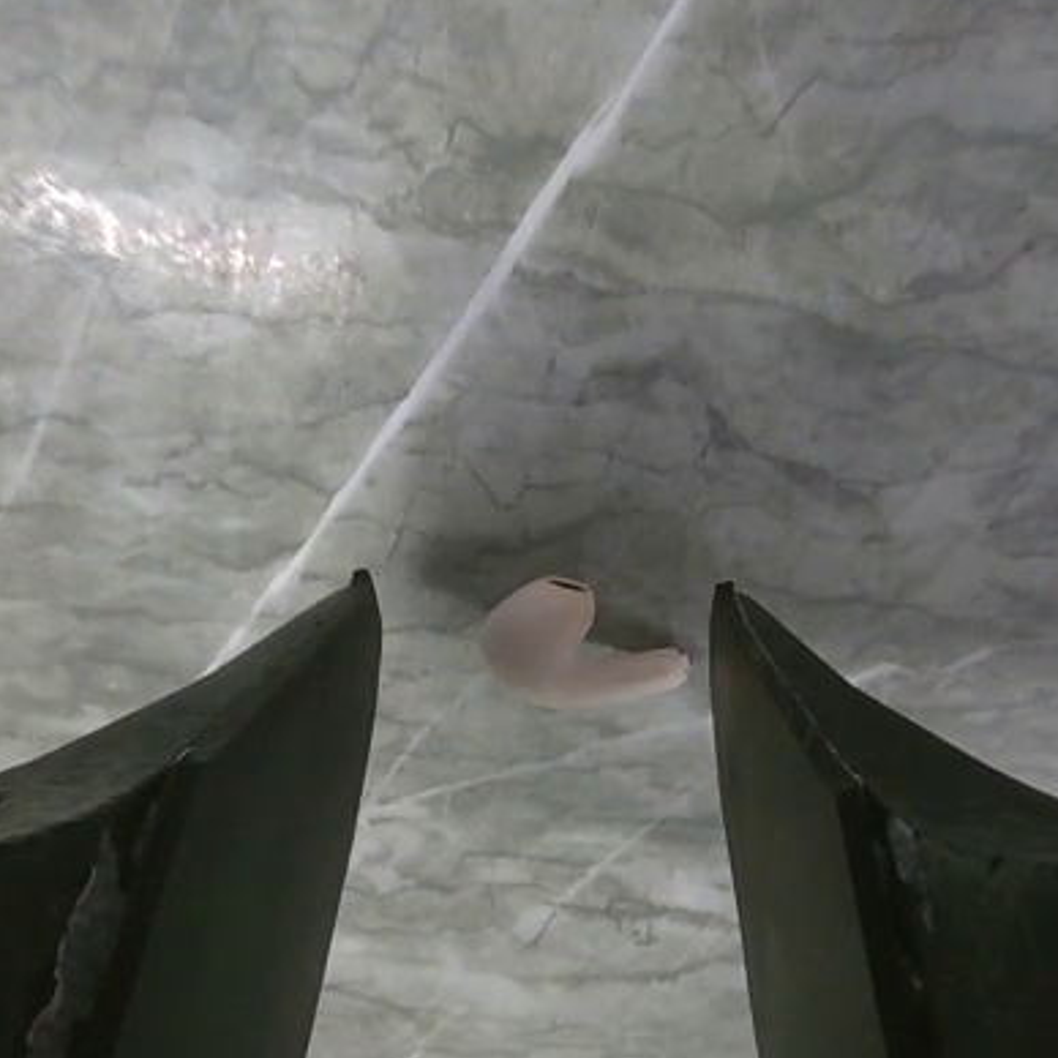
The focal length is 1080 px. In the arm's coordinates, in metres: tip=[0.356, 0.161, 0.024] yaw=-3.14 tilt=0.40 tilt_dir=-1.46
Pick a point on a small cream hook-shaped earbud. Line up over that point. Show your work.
Small cream hook-shaped earbud: pixel (535, 633)
Where the gripper would land: (544, 575)
Error right in the picture ≈ -0.001 m
Error up in the picture ≈ -0.009 m
Picture right, in the arm's axes = (cos(yaw), sin(yaw)) = (cos(-3.14), sin(-3.14)) = (-1.000, -0.002)
Picture up, in the arm's axes = (-sin(yaw), cos(yaw)) = (0.002, -1.000)
Move = error right * picture right + error up * picture up = -0.001 * (-1.000, -0.002) + (-0.009) * (0.002, -1.000) = (0.001, 0.009) m
New position = tip + move = (0.356, 0.161) + (0.001, 0.009) = (0.357, 0.170) m
Distance to move = sqrt(0.001^2 + 0.009^2) = 0.009 m
Already lined up (within 0.02 m)? 0.009 < 0.02, so yes
